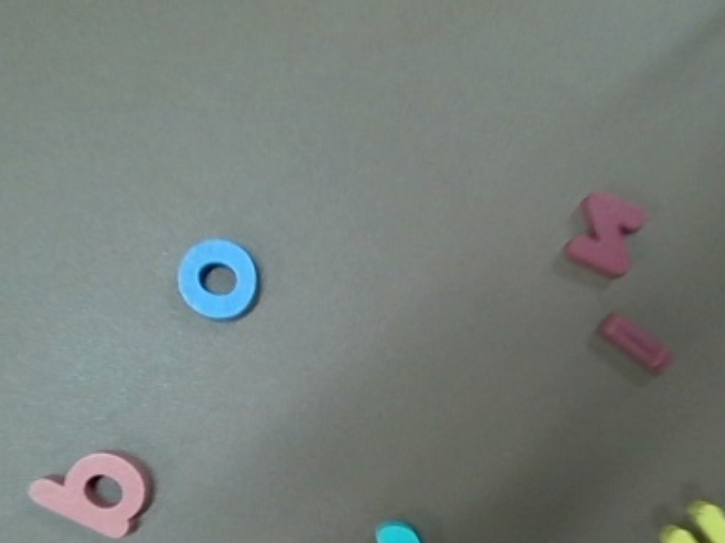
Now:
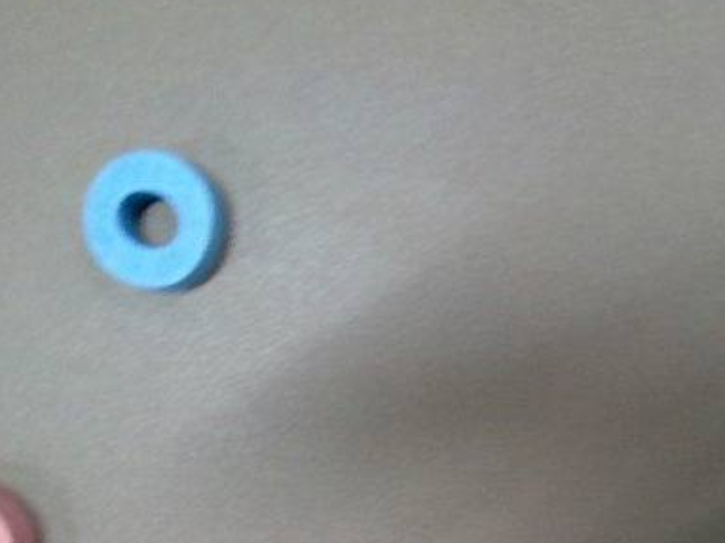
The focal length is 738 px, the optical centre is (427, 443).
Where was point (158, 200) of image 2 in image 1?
[222, 266]
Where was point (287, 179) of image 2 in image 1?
[293, 250]
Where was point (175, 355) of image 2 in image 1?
[234, 358]
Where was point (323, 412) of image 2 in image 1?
[327, 383]
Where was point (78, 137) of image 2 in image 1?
[165, 234]
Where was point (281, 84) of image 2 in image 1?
[285, 197]
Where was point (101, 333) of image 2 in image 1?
[187, 349]
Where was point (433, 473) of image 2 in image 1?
[395, 412]
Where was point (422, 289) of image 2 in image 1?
[377, 306]
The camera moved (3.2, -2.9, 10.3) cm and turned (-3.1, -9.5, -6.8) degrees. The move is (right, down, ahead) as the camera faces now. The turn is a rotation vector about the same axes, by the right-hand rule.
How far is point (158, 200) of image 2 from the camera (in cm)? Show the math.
Same point in image 1: (222, 266)
Lens distortion: small
Corrected for the turn = (222, 266) rotated by (3.1, 9.5, 6.8) degrees = (371, 213)
Parallax in x = 371 - 158 = 213 px
Pixels from centre = 371 - 427 = -56 px
Depth = (focal length * move right - pixels from centre * move ahead) / parallax = (738 * 3.2 - (-56) * 10.3) / 213 = (2361.6 - (-576.8)) / 213 = 2938.4 / 213 = 13.8 cm
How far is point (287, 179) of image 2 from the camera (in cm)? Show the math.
Same point in image 1: (293, 250)
Lens distortion: small
Corrected for the turn = (293, 250) rotated by (3.1, 9.5, 6.8) degrees = (442, 202)
Parallax in x = 442 - 287 = 155 px
Pixels from centre = 442 - 427 = 15 px
Depth = (focal length * move right - pixels from centre * move ahead) / parallax = (738 * 3.2 - 15 * 10.3) / 155 = (2361.6 - 154.5) / 155 = 2207.1 / 155 = 14.2 cm
